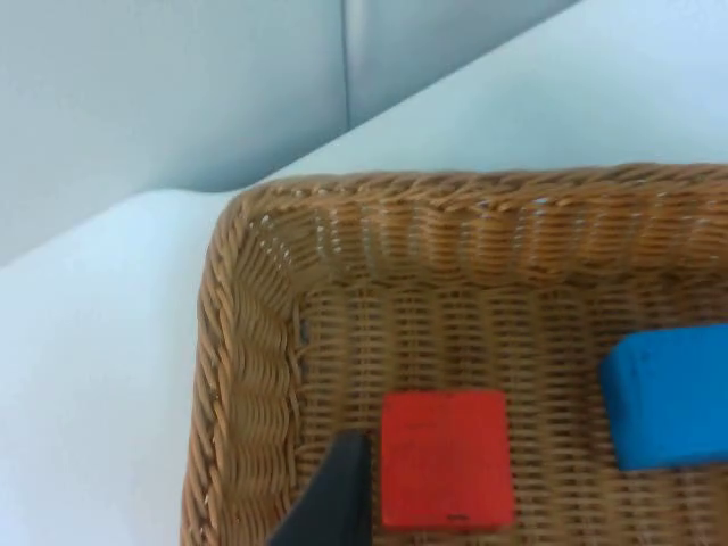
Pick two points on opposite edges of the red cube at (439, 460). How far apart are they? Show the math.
Real size ≈ 4.8 cm
Edge pixels: (381, 460), (509, 460)
Size in the image = 509 − 381 = 128 px
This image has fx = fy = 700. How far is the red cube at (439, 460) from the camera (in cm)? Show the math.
Distance from the camera = focal length × real size ÷ size in the image = 700 × 4.8 ÷ 128 = 26.2 cm
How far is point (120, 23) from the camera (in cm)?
28.7
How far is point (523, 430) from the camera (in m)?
0.321
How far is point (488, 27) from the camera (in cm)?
44.2
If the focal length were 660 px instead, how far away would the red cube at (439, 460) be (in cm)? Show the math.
Distance from the camera = focal length × real size ÷ size in the image = 660 × 4.8 ÷ 128 = 24.8 cm
